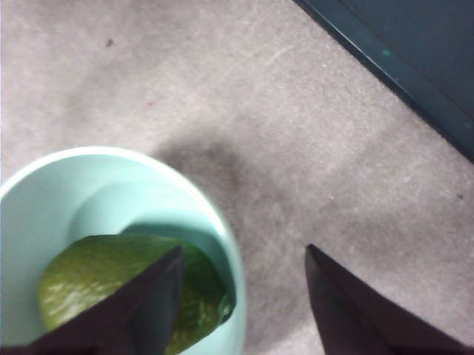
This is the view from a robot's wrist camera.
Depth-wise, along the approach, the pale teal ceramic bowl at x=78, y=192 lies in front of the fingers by 0.040 meters.
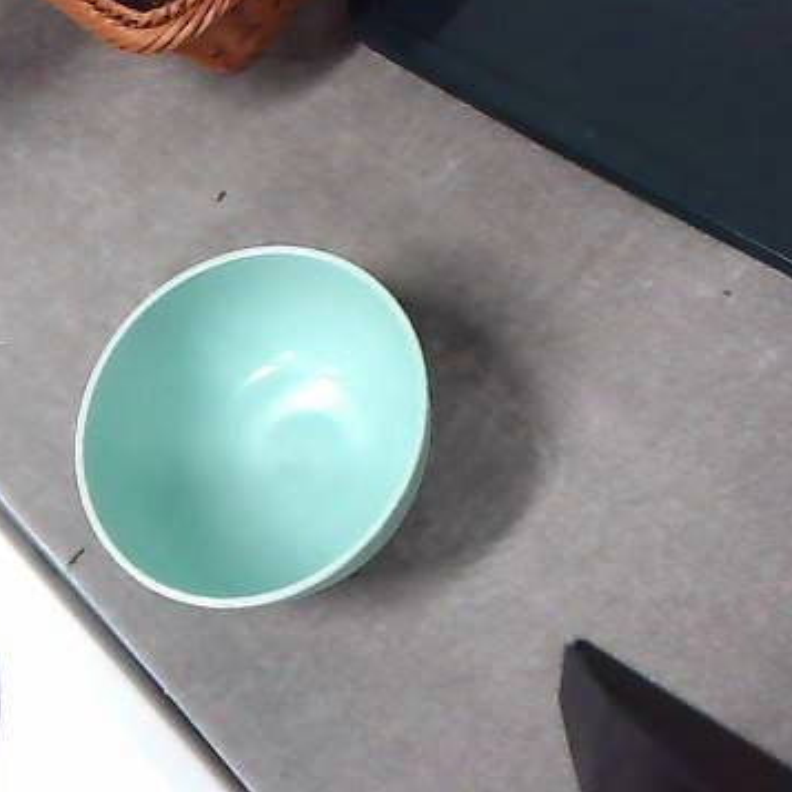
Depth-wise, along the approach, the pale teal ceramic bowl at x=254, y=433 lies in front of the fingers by 0.241 meters.
